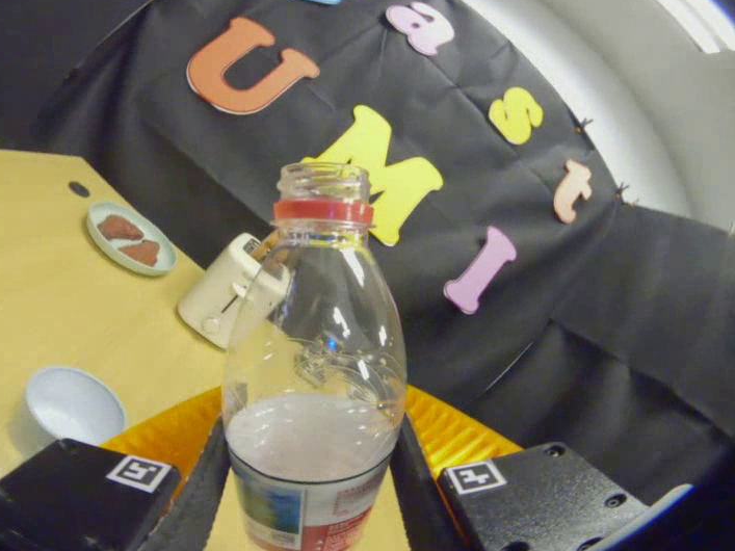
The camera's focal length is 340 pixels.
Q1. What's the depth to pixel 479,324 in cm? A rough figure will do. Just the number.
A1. 108

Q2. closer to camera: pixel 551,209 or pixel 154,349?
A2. pixel 154,349

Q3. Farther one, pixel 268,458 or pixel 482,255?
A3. pixel 482,255

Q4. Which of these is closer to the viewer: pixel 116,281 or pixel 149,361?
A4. pixel 149,361

